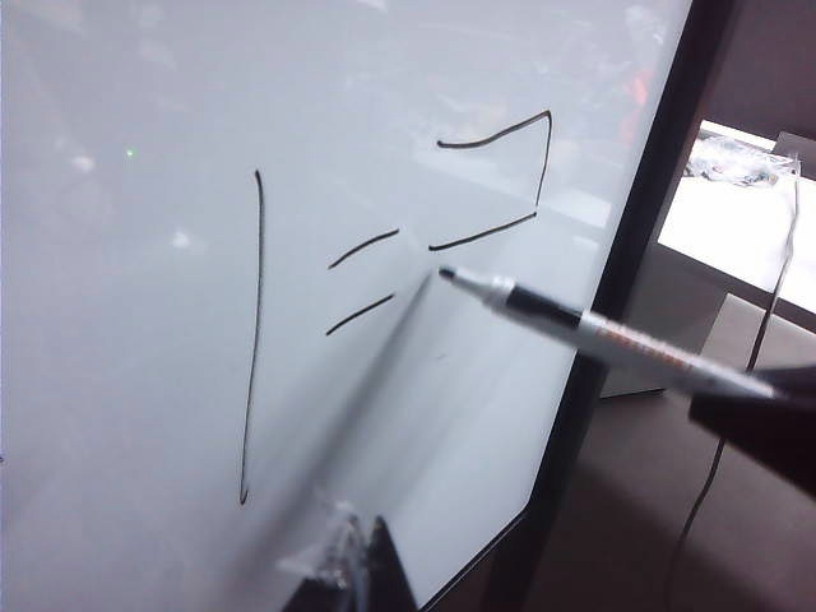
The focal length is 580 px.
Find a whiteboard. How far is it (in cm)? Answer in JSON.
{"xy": [151, 114], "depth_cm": 13.0}
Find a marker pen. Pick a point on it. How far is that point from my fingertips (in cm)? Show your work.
Where the fingertips would meet: at (362, 539), depth ~ 9.5 cm
Marker pen: at (590, 332), depth ~ 21.7 cm
Ahead = object depth - fingertip depth = 21.7 - 9.5 = 12.2 cm
Right of the fingertips ~ 7.4 cm
Down from the fingertips ~ -2.9 cm
Total distance = sqrt(ahead**2 + right**2 + down**2) = sqrt(12.2**2 + 7.4**2 + (-2.9)**2) = 14.6 cm
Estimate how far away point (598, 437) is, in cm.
158.1
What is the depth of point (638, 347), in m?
0.21
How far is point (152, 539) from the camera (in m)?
0.19
